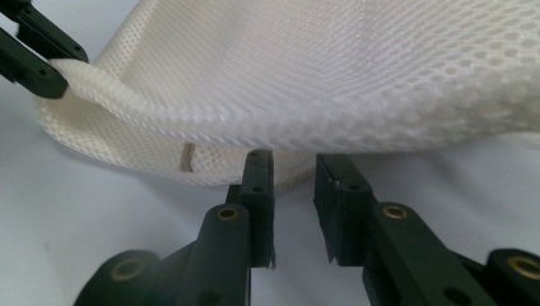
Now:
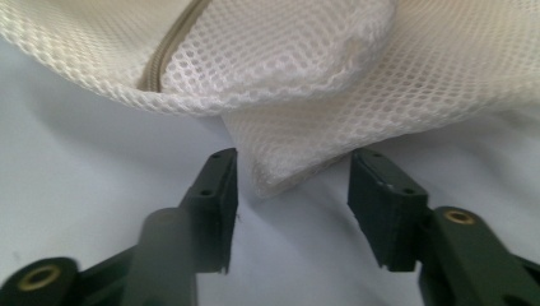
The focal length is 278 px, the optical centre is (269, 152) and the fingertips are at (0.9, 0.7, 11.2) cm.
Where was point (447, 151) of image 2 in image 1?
[408, 160]
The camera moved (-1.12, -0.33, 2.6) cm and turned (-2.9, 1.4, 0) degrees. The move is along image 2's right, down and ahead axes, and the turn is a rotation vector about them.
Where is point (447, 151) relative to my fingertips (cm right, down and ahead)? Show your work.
In image 1: (408, 160)
Lens distortion: small
Without the rotation = (408, 160) rotated by (2.9, -1.4, 0) degrees = (400, 146)
Shift in x = 400 - 447 = -47 px
Pixels from centre = 400 - 269 = 131 px
Depth = (focal length × move right - pixels from centre × move ahead) / shift = (278 × (-1.12) - 131 × 2.6) / (-47) = (-311.36 - 340.6) / (-47) = -651.96 / (-47) = 13.9 cm
Right of the camera = (x - centre x) × depth / focal length = (447 - 269) × 13.9 / 278 = 8.9 cm
Down from the camera = (y - centre y) × depth / focal length = (151 - 152) × 13.9 / 278 = -0.1 cm
From the fingertips = (right, down, depth) - fingertips = (8.9, -0.1, 13.9) - (0.9, 0.7, 11.2) = (8.0, -0.8, 2.7) cm
Would closing now pinch that exact spot? no
